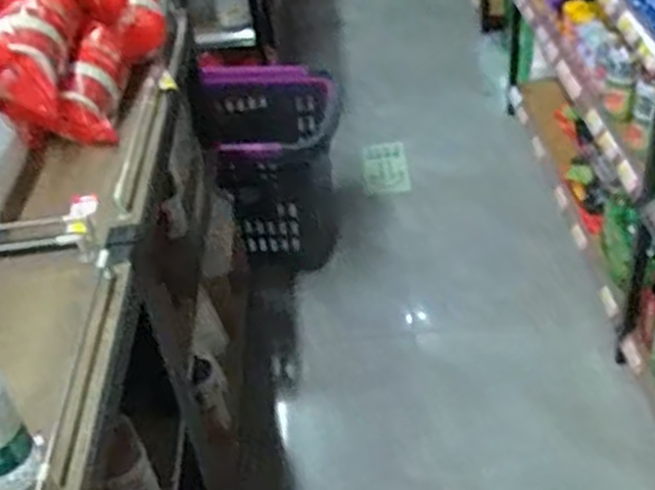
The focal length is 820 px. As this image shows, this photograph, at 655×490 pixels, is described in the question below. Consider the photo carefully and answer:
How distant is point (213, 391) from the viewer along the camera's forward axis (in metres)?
1.721

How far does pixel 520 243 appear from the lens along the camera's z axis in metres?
2.354

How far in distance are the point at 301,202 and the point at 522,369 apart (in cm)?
72.0

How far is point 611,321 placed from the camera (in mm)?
2009

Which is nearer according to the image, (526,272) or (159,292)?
(159,292)

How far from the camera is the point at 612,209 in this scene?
2.056m

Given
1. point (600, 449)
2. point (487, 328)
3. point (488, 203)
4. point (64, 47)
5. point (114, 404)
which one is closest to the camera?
point (114, 404)

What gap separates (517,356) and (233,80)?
1.035 meters

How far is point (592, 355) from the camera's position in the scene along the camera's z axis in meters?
2.013

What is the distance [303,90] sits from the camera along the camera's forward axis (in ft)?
7.355

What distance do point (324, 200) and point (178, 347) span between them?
94.7 cm

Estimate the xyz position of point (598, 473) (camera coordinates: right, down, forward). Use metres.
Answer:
(0.598, 0.504, 1.810)

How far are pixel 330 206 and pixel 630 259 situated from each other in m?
0.800

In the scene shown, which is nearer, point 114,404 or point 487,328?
point 114,404

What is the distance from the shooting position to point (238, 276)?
2.224m

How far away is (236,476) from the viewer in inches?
68.21

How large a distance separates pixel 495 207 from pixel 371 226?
38.6 centimetres

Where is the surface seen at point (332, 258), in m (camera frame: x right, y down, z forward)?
(0.015, 0.039, 2.354)

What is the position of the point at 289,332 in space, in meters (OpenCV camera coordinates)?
(-0.099, 0.230, 2.177)

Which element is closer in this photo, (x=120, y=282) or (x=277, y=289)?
(x=120, y=282)

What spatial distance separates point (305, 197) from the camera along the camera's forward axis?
2.217 meters

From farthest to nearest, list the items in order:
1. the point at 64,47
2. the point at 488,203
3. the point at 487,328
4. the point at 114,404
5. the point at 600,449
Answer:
the point at 488,203 → the point at 487,328 → the point at 600,449 → the point at 64,47 → the point at 114,404

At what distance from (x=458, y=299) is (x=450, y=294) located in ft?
0.096
